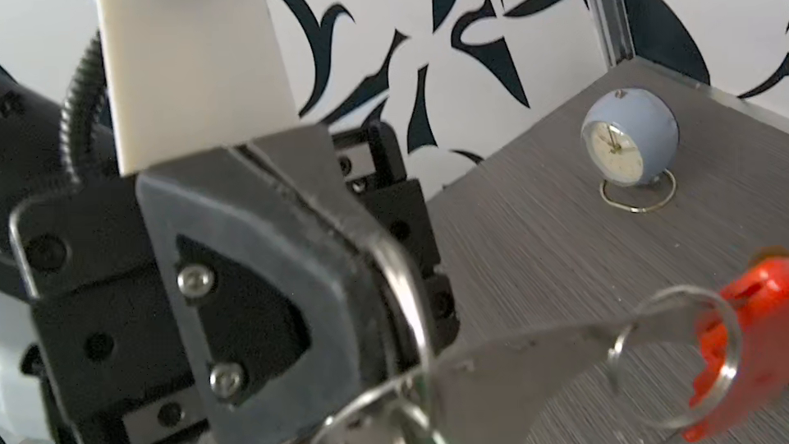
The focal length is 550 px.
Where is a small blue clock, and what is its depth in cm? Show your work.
Position in the image: (632, 127)
Edge pixels: (595, 165), (678, 133)
Size in the image = sqrt((678 - 595)^2 + (165 - 133)^2) = 89 px
Physical size ≈ 8.4 cm
Depth = focal length * physical size / size in the image = 550 * 8.4 / 89 = 51.9 cm
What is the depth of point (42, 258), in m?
0.12
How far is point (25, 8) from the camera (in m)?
0.53
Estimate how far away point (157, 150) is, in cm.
12.5
